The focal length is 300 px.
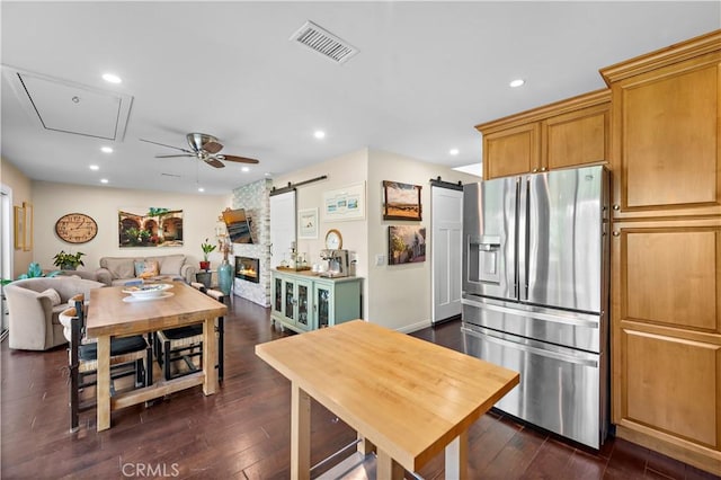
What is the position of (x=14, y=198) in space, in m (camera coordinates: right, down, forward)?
(-5.33, -0.63, 4.58)

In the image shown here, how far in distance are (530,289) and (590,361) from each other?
56 centimetres

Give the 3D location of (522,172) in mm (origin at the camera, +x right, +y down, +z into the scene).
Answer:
(1451, -601, 2672)

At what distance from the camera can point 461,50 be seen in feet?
5.99

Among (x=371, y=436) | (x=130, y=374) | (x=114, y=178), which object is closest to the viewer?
(x=371, y=436)

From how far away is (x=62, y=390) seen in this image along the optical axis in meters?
2.71

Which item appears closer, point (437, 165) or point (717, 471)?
point (717, 471)

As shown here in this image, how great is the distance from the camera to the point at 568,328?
6.63ft

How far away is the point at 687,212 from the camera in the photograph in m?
1.77

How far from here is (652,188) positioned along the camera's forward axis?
1896 millimetres

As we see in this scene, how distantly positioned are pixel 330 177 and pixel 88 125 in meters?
2.69

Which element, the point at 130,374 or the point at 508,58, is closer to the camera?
the point at 508,58

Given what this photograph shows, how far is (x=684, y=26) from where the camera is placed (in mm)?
1619

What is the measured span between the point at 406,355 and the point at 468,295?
1.38 meters

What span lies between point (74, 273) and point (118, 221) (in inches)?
68.6

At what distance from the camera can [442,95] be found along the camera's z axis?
7.89ft

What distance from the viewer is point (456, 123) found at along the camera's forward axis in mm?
2982

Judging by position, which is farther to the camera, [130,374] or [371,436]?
[130,374]

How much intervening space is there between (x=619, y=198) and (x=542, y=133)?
849 millimetres

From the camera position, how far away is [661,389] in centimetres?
185

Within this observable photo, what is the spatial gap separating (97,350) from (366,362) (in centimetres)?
222

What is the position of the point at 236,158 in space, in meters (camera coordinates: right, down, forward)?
(-1.37, -0.90, 3.29)

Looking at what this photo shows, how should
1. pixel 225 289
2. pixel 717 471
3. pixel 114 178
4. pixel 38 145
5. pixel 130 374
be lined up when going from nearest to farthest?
pixel 717 471
pixel 130 374
pixel 38 145
pixel 114 178
pixel 225 289
